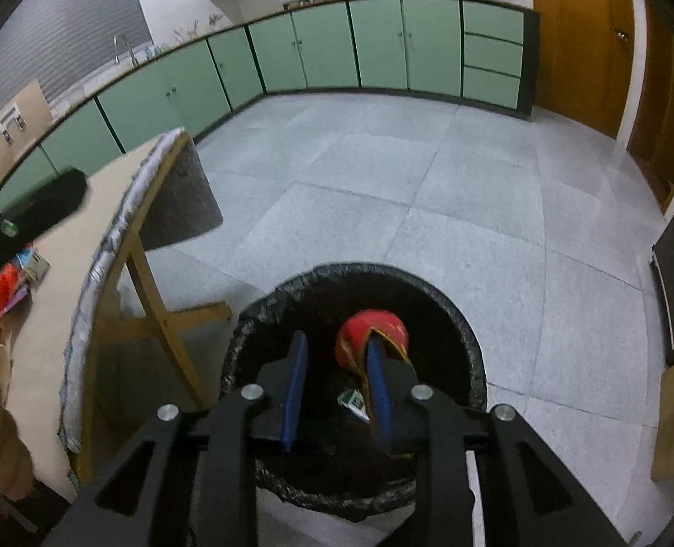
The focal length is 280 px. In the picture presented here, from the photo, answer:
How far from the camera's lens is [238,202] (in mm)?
1066

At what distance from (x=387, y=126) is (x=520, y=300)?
3.597 ft

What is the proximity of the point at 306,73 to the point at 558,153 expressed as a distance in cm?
178.3

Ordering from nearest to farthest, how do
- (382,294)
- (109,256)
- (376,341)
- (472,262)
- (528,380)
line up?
(376,341) < (109,256) < (382,294) < (528,380) < (472,262)

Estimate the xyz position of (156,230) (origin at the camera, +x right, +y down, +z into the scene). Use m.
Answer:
(-0.444, -0.105, 0.575)

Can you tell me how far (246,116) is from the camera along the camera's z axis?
179.7cm

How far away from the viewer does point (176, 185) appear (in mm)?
497

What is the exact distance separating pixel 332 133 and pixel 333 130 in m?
0.034

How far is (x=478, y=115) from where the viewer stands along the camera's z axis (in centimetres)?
130.1

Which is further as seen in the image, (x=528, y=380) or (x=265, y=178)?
(x=265, y=178)

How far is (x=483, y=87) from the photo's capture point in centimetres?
121.4

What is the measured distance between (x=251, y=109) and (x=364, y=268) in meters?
2.102

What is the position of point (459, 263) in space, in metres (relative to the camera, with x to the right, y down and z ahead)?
(0.340, -0.026, 0.721)

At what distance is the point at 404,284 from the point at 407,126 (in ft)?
3.980

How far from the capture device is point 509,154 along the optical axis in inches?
40.14

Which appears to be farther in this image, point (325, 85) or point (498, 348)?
point (325, 85)

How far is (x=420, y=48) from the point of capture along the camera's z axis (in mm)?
1201

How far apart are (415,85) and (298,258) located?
145.0cm

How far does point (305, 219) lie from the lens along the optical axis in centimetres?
92.8

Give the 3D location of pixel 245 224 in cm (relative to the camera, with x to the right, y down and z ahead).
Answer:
(-33.6, -17.9, 96.8)

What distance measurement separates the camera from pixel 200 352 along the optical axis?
0.677 metres

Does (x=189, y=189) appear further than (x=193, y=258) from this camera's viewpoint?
No

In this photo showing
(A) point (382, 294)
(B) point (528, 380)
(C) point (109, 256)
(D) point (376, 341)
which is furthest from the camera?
(B) point (528, 380)
